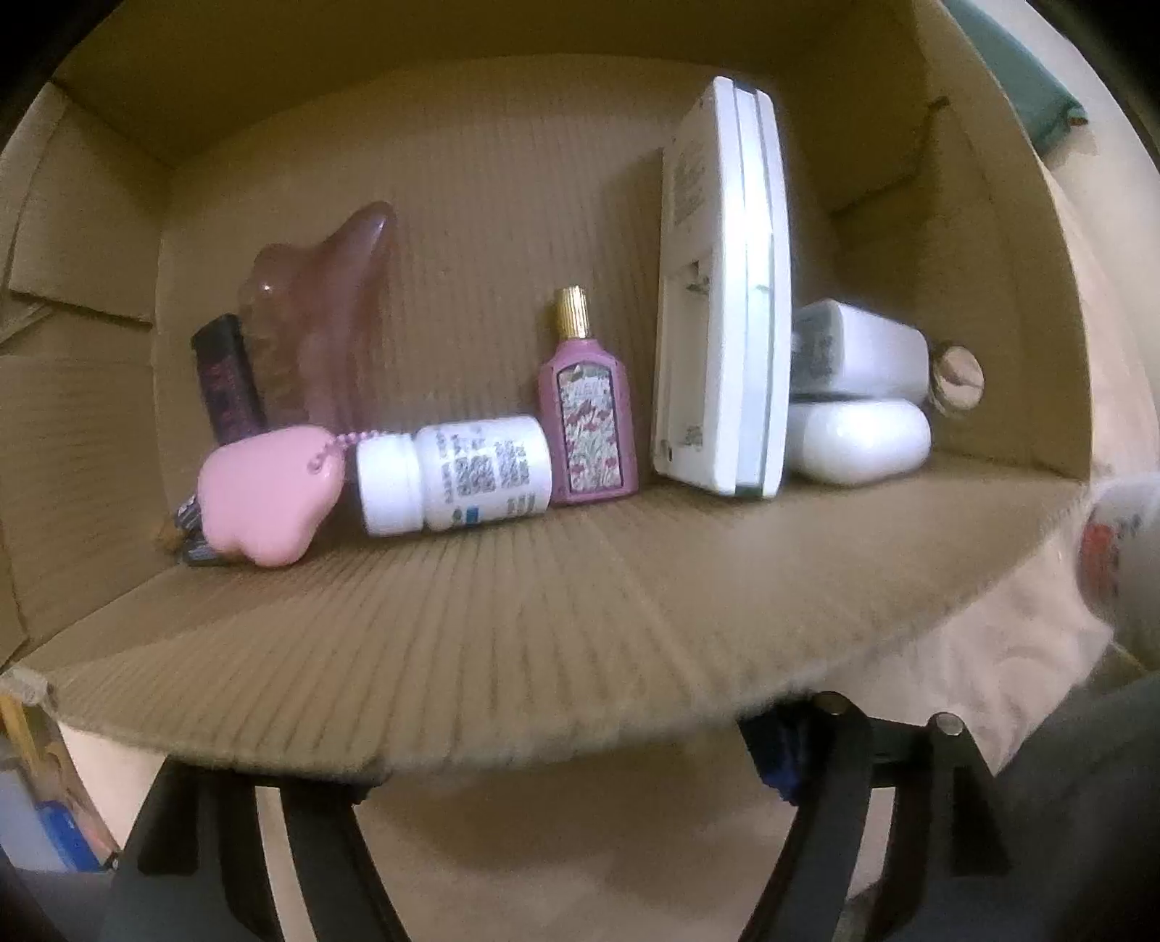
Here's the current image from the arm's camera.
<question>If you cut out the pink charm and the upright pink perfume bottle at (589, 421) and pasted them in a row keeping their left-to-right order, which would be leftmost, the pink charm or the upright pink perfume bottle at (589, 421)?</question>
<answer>the pink charm</answer>
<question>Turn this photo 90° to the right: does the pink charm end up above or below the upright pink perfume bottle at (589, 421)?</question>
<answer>above</answer>
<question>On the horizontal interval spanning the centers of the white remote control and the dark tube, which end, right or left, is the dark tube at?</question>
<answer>left</answer>
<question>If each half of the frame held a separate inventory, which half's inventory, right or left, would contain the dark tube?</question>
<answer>left</answer>
